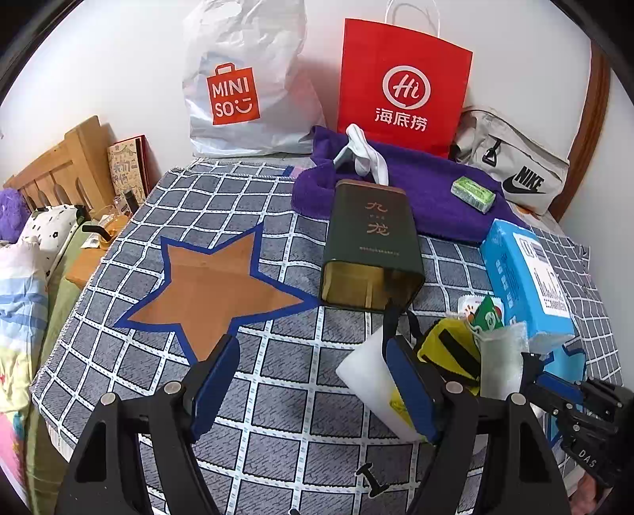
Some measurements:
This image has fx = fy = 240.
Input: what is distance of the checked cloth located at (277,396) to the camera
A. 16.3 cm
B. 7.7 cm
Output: A. 16.3 cm
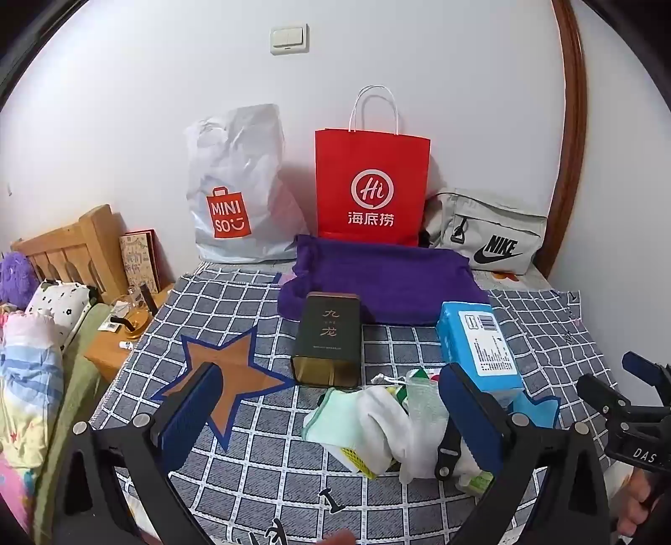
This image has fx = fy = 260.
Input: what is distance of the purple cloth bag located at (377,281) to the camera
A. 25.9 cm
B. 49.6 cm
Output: B. 49.6 cm
